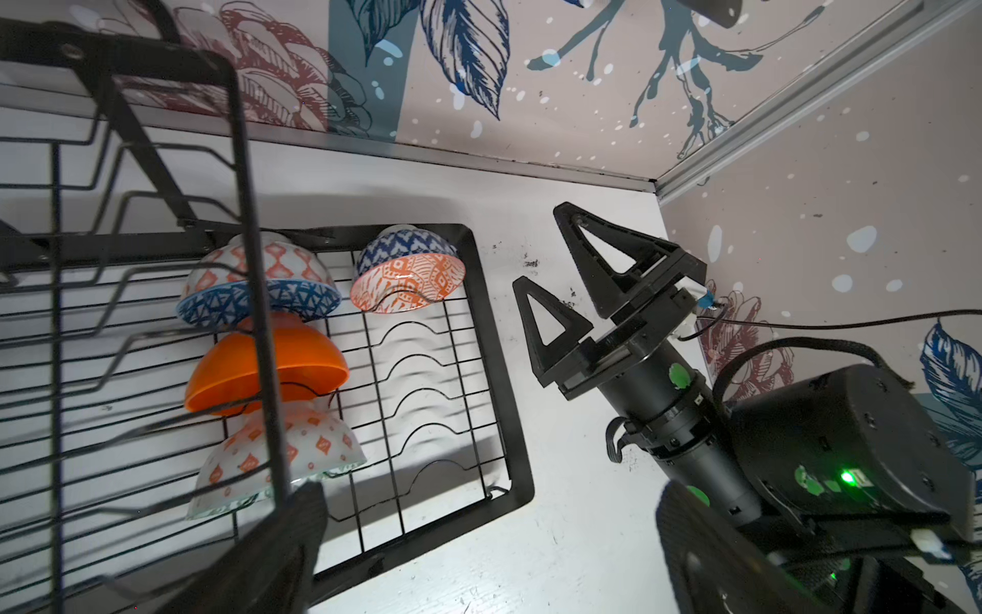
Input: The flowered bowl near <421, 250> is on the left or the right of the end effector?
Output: left
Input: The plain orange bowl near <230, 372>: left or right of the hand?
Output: left
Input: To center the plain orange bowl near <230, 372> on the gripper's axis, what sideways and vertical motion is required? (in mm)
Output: 173 to the left and 58 down
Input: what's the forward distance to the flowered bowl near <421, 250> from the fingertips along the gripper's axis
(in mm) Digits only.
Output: 234
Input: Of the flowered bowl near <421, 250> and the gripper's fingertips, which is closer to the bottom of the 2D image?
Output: the gripper's fingertips
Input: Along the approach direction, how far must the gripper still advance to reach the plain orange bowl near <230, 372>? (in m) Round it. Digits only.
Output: 0.13
